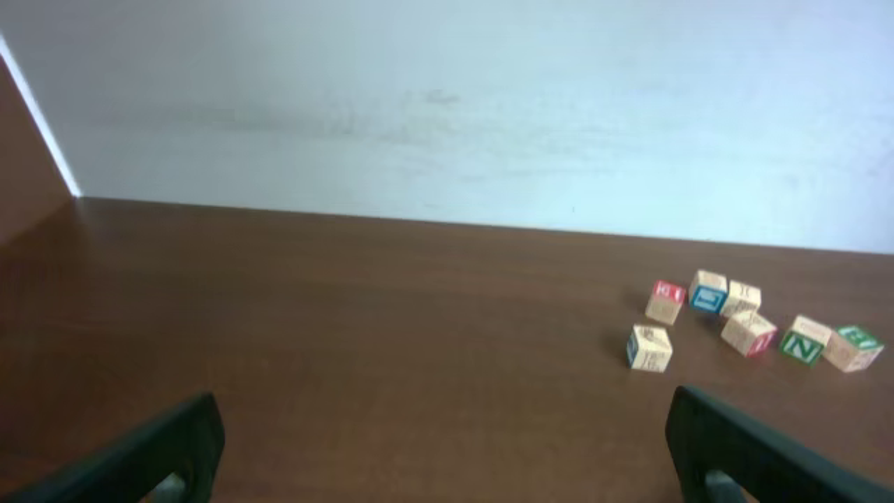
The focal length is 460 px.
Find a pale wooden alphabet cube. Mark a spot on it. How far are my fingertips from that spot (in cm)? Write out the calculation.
Where the fingertips would meet: pixel (442, 412), depth ≈ 9.5 cm
Pale wooden alphabet cube: pixel (650, 350), depth ≈ 41.3 cm
Forward = object depth − fingertip depth = 41.3 − 9.5 = 31.8 cm
Right of the fingertips ≈ 18.7 cm
Down from the fingertips ≈ 5.6 cm
Total distance = √(forward² + right² + down²) = √(31.8² + 18.7² + 5.6²) = 37.3 cm
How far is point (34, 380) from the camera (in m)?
0.390
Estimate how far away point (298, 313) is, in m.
0.476
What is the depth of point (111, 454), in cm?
6.7
